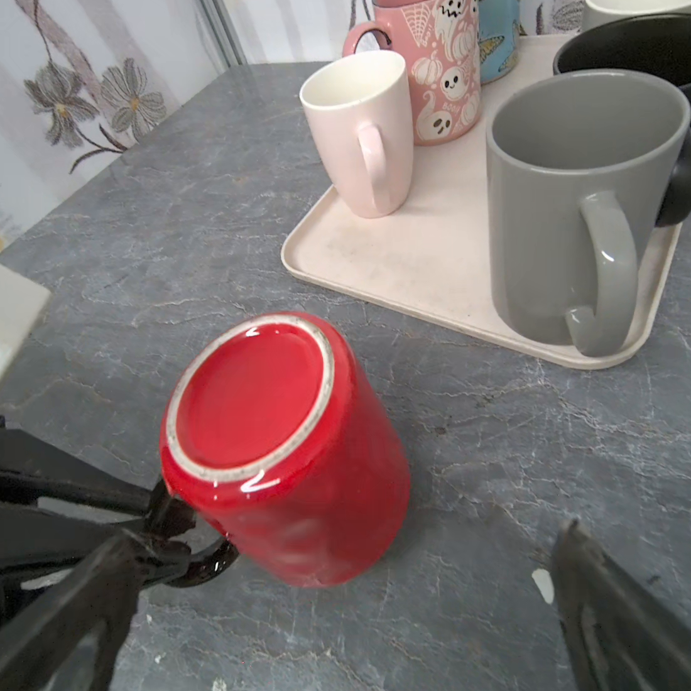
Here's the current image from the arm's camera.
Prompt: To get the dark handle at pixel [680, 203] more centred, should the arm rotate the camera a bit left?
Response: No.

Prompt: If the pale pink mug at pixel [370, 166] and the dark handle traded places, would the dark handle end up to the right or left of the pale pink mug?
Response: Left.

